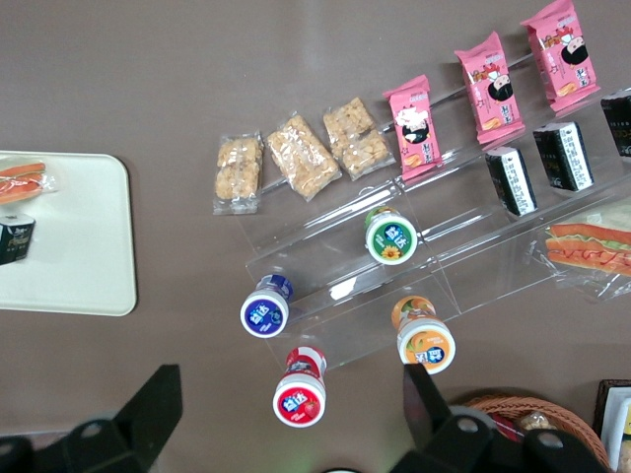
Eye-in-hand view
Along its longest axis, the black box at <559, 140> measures 7.8 cm.
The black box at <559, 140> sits 40.9 cm from the camera.
